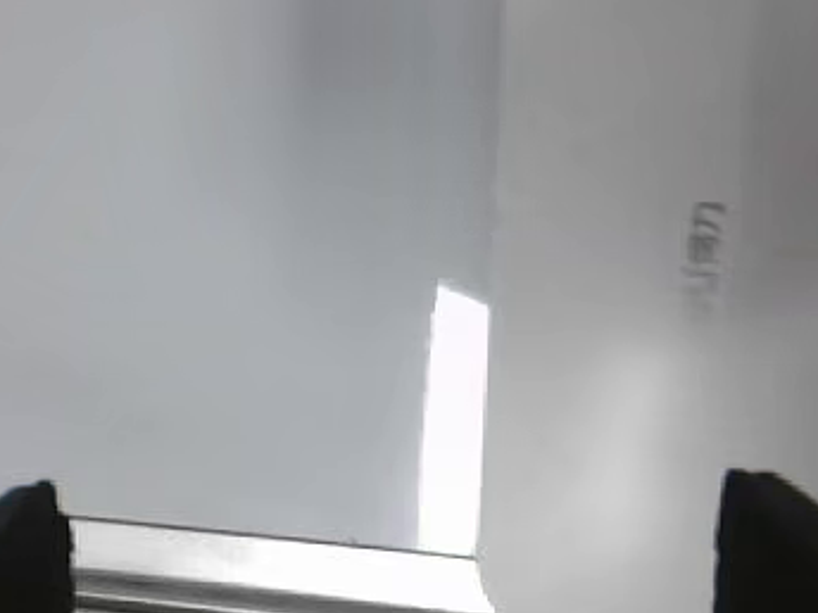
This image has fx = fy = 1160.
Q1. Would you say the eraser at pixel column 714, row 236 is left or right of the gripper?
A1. It's right for the eraser at pixel column 714, row 236.

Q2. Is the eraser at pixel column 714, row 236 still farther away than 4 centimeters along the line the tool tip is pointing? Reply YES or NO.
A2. YES.

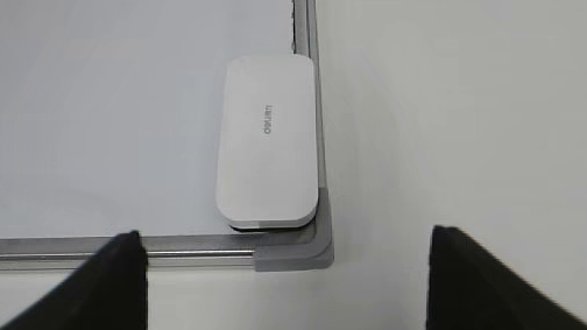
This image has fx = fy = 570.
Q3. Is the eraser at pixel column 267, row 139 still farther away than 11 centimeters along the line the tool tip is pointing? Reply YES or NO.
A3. YES.

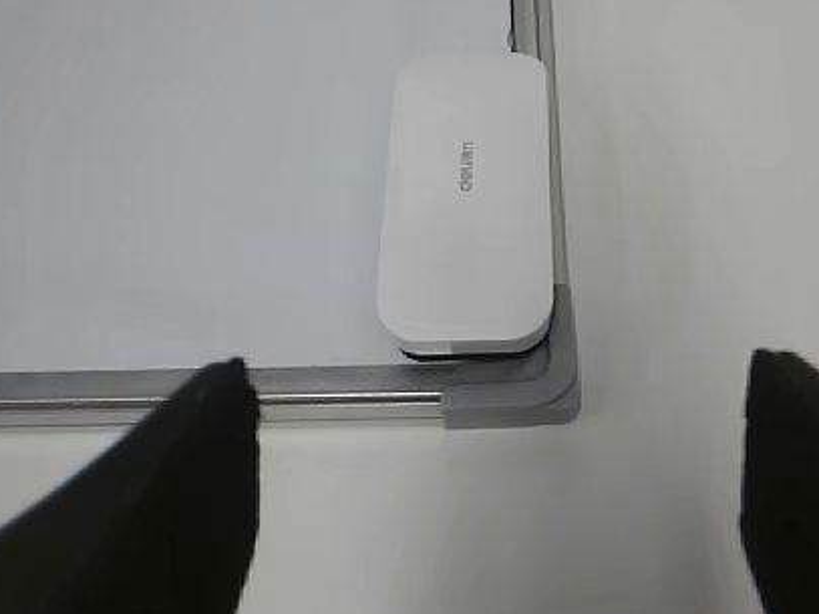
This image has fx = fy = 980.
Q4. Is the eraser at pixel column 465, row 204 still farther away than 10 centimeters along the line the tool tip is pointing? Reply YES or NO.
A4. YES.

